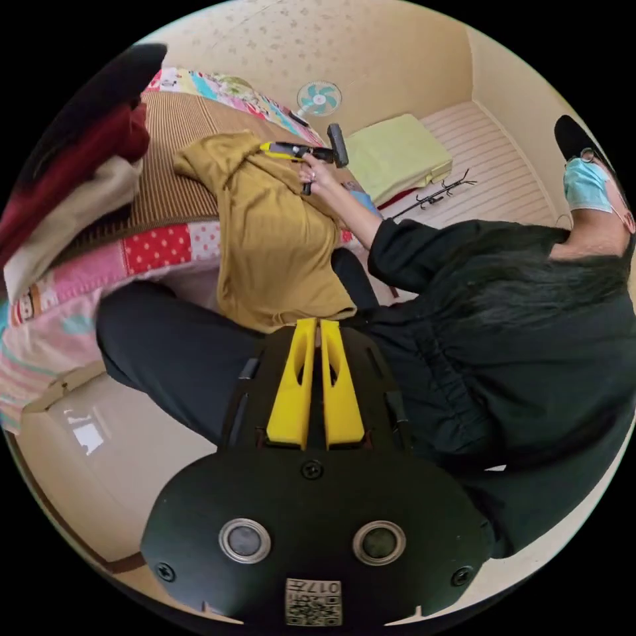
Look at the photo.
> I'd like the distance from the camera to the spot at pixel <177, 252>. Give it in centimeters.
22.5cm
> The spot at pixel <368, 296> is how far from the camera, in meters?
0.605m
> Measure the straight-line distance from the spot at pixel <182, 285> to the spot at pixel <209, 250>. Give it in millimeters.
92mm
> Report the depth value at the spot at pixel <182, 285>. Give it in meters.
0.294m
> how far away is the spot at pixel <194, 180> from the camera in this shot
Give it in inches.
9.7in
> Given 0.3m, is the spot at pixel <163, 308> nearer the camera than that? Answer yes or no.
Yes
